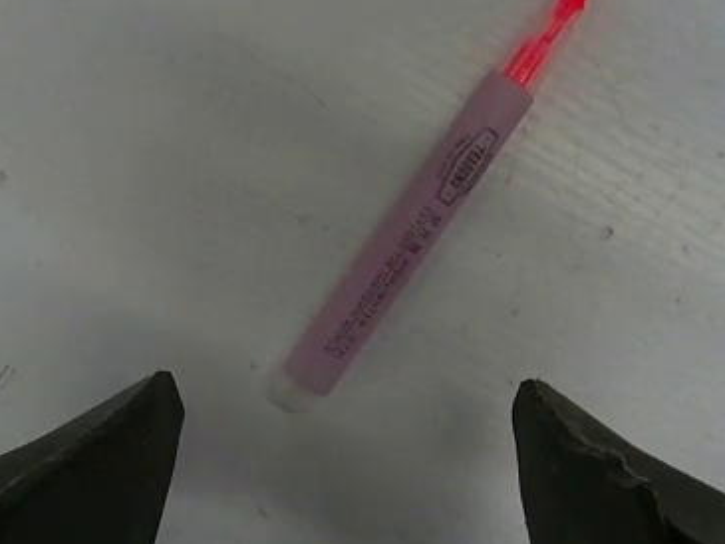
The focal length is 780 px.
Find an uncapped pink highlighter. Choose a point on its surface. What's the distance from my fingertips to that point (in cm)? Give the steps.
Where the fingertips would meet: at (345, 400), depth ≈ 14.9 cm
Uncapped pink highlighter: at (408, 233), depth ≈ 16.0 cm
Forward = object depth - fingertip depth = 16.0 - 14.9 = 1.1 cm
Right of the fingertips ≈ 1.2 cm
Down from the fingertips ≈ -3.3 cm
Distance = √(forward² + right² + down²) = √(1.1² + 1.2² + (-3.3)²) = 3.7 cm
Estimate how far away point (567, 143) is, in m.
0.163
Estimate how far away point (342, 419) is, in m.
0.175
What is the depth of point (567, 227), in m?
0.165
